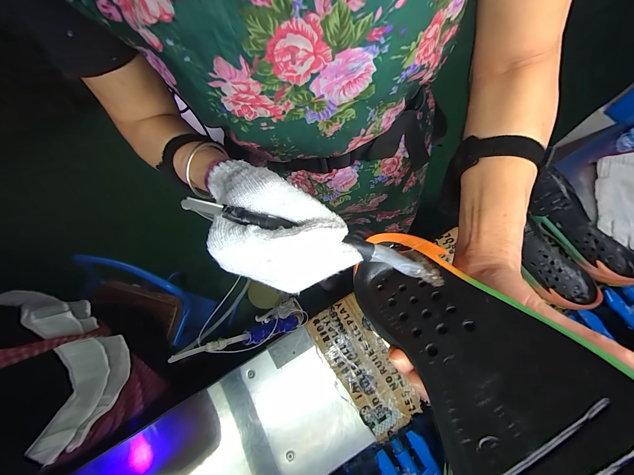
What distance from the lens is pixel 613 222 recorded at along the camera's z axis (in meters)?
0.545

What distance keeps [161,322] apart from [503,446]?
0.900 meters

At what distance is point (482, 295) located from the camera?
0.196 metres

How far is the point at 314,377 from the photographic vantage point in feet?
1.693

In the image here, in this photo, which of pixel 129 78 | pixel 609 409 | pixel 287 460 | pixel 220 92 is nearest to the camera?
pixel 609 409

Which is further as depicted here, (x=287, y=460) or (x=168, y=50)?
(x=287, y=460)

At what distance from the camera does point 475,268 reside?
22.4 cm

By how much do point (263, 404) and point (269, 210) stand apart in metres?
0.466

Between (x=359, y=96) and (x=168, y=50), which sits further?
(x=359, y=96)

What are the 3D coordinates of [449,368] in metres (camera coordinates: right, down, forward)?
(0.086, 0.085, 0.174)

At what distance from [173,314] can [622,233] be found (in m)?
1.139

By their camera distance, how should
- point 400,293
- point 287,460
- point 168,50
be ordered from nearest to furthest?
point 168,50, point 400,293, point 287,460

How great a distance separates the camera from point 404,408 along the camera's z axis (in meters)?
0.486

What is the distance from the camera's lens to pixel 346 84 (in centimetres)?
19.0

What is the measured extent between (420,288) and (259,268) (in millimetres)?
140

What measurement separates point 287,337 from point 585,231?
24.41 inches

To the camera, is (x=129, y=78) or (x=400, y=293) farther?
(x=129, y=78)

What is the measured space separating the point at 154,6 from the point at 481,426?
28.8 cm

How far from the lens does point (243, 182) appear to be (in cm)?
21.0

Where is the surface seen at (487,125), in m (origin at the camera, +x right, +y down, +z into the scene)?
(0.169, -0.112, 0.266)

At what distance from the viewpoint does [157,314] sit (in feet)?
2.715

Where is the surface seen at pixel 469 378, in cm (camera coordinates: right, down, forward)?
(9.4, 8.8, 16.6)

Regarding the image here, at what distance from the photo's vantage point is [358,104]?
21.5 centimetres
